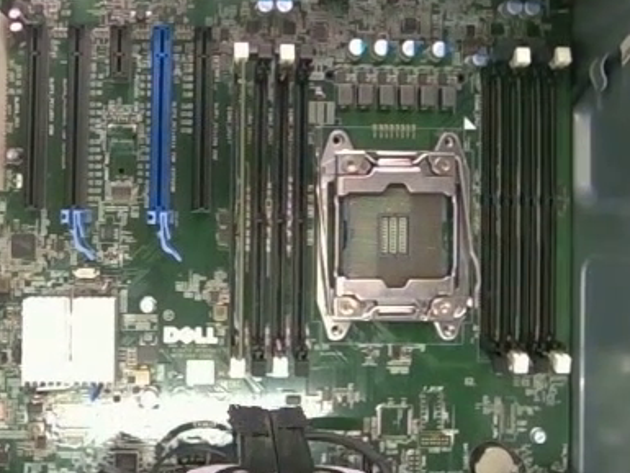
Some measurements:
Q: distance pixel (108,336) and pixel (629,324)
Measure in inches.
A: Close to 9.4 inches.
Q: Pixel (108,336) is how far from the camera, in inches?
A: Pixel (108,336) sits about 12.0 inches away.
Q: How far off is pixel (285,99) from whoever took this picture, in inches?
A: It's roughly 12.5 inches from the lens.
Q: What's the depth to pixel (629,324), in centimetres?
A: Approximately 30.5 centimetres.
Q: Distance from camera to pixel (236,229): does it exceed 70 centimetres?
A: no
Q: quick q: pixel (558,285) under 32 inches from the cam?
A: yes
